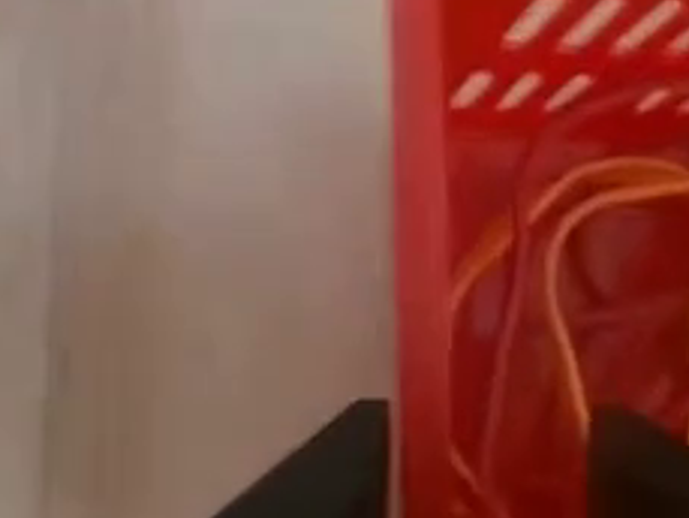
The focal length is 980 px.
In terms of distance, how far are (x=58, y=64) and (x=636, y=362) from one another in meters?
0.09

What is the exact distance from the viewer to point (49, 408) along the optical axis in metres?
0.14

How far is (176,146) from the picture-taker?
0.466 feet

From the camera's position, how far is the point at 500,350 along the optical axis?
14.0 centimetres

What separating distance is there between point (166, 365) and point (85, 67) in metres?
0.04

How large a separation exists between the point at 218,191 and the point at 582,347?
2.30 inches

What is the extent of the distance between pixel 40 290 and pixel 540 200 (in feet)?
0.24

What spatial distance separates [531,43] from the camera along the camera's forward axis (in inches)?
4.37

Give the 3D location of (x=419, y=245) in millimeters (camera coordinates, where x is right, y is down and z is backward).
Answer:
(7, -1, -84)

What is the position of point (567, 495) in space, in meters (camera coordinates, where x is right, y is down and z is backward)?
(0.033, 0.035, -0.141)

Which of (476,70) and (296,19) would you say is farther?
(296,19)

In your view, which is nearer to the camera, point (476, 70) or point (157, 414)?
point (476, 70)

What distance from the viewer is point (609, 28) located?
0.349 feet

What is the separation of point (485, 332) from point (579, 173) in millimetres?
27

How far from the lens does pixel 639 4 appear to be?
3.92 inches

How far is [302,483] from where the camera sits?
0.08 metres

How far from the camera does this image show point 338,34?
0.479ft

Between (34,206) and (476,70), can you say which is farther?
(34,206)

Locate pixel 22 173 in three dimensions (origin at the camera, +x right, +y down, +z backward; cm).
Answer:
(-4.4, -1.2, -13.9)

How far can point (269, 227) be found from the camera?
14.4 cm
